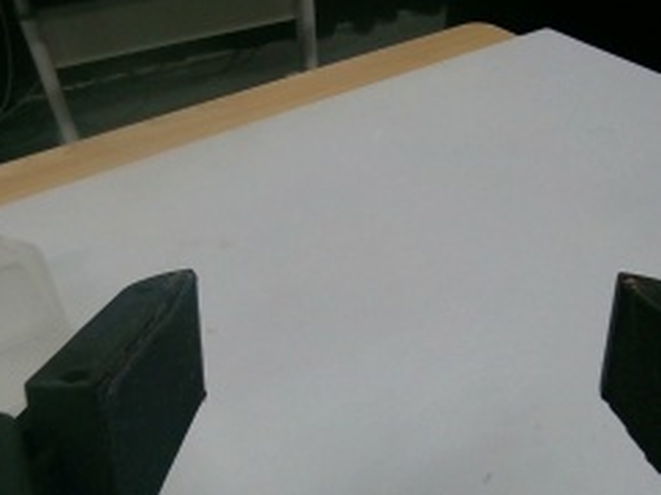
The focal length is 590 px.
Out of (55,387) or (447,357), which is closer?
(55,387)

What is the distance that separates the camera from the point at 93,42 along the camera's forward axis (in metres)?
1.474

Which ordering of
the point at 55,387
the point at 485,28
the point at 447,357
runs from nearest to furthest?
the point at 55,387
the point at 447,357
the point at 485,28

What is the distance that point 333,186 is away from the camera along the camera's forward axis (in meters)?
0.401

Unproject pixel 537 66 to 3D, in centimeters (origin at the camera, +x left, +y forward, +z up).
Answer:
(-18.7, 53.5, 16.3)

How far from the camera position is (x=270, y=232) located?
0.366 metres

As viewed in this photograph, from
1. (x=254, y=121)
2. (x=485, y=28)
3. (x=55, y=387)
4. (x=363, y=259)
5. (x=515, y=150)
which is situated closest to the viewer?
(x=55, y=387)

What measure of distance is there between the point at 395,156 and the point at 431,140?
0.035 m

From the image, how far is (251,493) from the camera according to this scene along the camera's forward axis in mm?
240

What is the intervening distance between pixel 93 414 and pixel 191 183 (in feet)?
1.163

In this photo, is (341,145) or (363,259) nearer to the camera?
(363,259)

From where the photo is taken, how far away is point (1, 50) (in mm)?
1555

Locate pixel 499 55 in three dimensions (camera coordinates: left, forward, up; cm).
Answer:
(-15.7, 55.4, 17.8)

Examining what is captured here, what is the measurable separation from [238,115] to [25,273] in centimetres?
28.3

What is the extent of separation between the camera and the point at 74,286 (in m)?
0.334

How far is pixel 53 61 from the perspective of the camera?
1.435 metres

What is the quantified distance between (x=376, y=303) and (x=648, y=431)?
23.4 cm

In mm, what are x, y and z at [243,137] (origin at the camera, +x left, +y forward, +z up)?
(65, 452, 83)

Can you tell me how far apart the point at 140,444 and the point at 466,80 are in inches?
19.48

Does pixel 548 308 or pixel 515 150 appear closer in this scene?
pixel 548 308

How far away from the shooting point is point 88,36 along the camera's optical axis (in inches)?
57.45

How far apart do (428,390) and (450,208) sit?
14.3cm

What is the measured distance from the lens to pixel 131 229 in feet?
1.221
